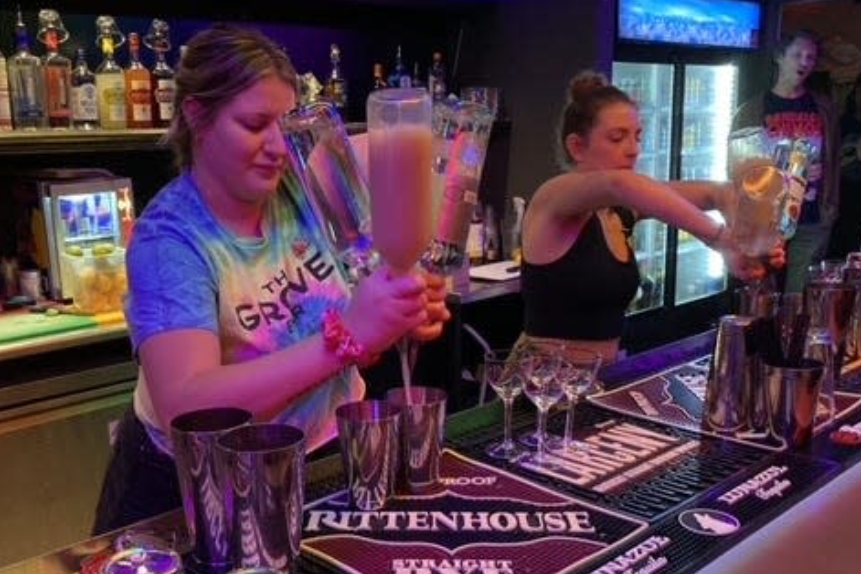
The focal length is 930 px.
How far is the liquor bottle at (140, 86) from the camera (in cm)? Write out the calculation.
Opposite edges: (136, 32), (142, 128)
Physical span ≈ 32.5 cm
Apparent span = √((142 − 136)² + (128 − 32)²) = 96 px
Depth = focal length × physical span ÷ apparent span = 930 × 32.5 ÷ 96 = 314.8 cm
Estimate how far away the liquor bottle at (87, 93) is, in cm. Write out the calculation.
Opposite edges: (80, 47), (86, 130)
Physical span ≈ 27.4 cm
Apparent span = √((86 − 80)² + (130 − 47)²) = 83 px
Depth = focal length × physical span ÷ apparent span = 930 × 27.4 ÷ 83 = 307.0 cm
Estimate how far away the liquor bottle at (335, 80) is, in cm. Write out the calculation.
Opposite edges: (336, 44), (342, 116)
Physical span ≈ 30.0 cm
Apparent span = √((342 − 336)² + (116 − 44)²) = 72 px
Depth = focal length × physical span ÷ apparent span = 930 × 30.0 ÷ 72 = 387.5 cm
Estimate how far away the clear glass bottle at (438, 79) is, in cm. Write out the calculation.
Opposite edges: (436, 51), (438, 101)
Physical span ≈ 23.0 cm
Apparent span = √((438 − 436)² + (101 − 51)²) = 50 px
Depth = focal length × physical span ÷ apparent span = 930 × 23.0 ÷ 50 = 427.8 cm
